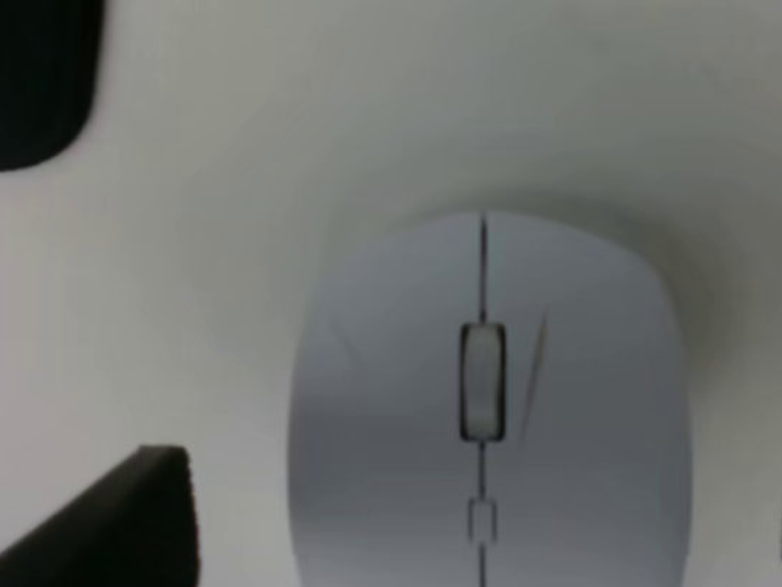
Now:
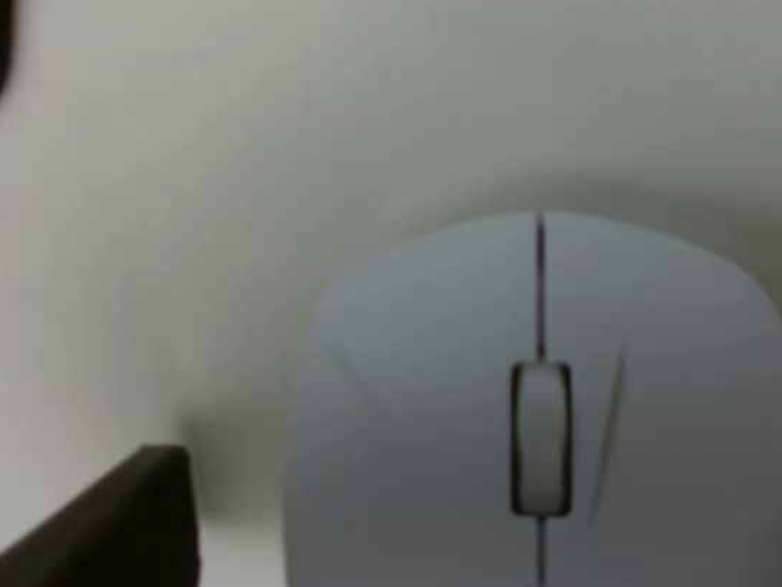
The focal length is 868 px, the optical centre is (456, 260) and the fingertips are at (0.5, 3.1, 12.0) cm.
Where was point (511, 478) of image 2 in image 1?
[459, 412]
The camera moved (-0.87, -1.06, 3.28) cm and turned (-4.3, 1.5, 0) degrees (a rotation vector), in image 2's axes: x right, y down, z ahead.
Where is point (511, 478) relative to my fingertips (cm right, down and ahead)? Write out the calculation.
In image 1: (459, 412)
Lens distortion: small
Without the rotation = (459, 412) rotated by (4.3, -1.5, 0) degrees = (436, 346)
Parallax in y = 346 - 478 = -132 px
Pixels from centre = 346 - 260 = 86 px
Depth = (focal length * move down - pixels from centre * move ahead) / parallax = (868 * (-1.06) - 86 * 3.28) / (-132) = (-920.08 - 282.08) / (-132) = -1202.16 / (-132) = 9.1 cm
Right of the camera = (x - centre x) * depth / focal length = (511 - 456) * 9.1 / 868 = 0.6 cm
Down from the camera = (y - centre y) * depth / focal length = (478 - 260) * 9.1 / 868 = 2.3 cm
Offset = (right, down, depth) - fingertips = (0.6, 2.3, 9.1) - (0.5, 3.1, 12.0) = (0.1, -0.8, -2.9) cm
Would the fingertips close on that exact spot? no
